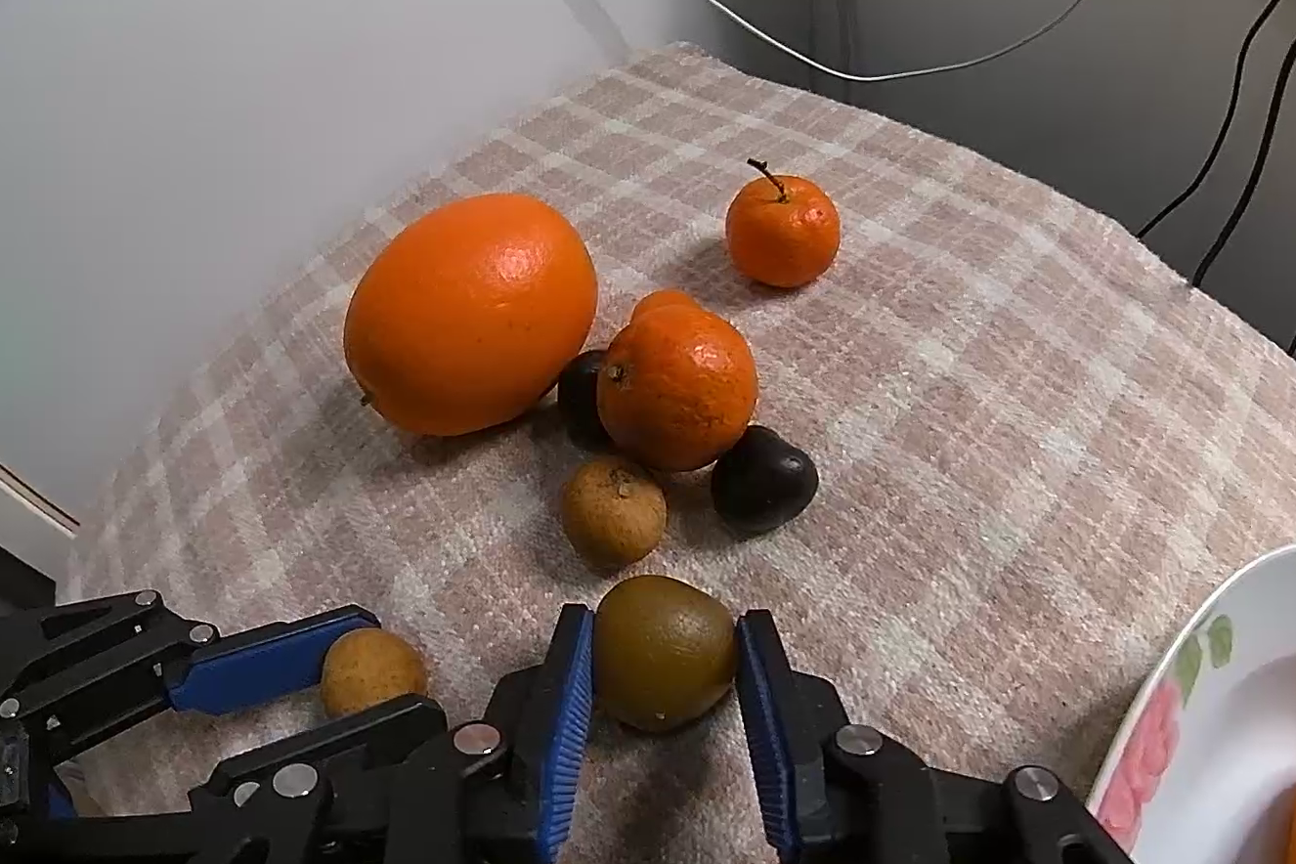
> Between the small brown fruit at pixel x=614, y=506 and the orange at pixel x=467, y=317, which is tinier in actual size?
small brown fruit
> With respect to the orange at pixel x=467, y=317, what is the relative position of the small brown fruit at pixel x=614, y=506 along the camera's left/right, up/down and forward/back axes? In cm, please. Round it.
right 4; down 5; back 1
